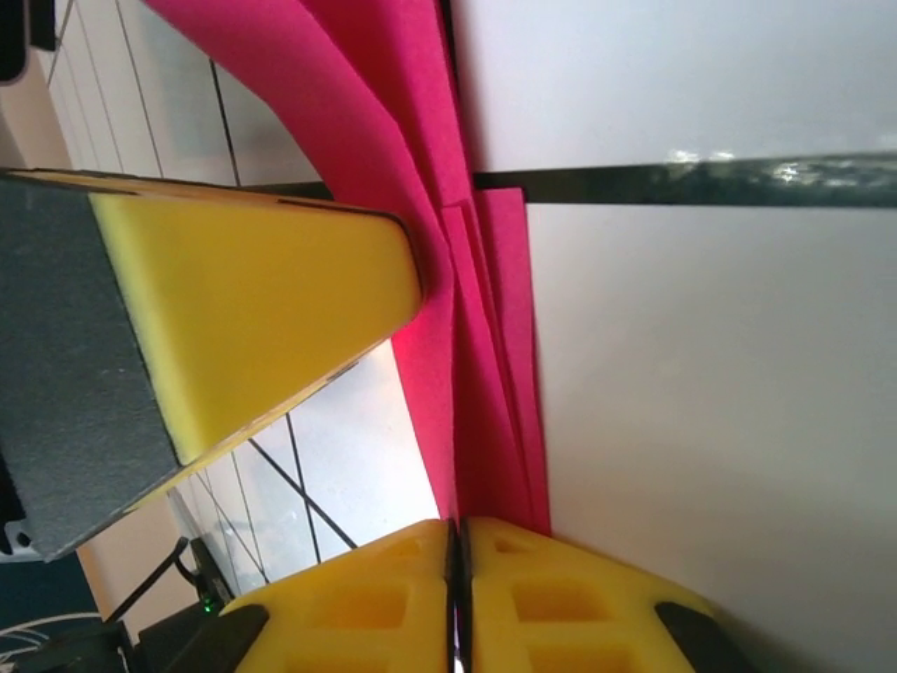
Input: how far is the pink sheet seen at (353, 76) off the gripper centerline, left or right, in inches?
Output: left 0.6in
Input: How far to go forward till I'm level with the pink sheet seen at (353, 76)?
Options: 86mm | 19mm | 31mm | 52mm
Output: 19mm
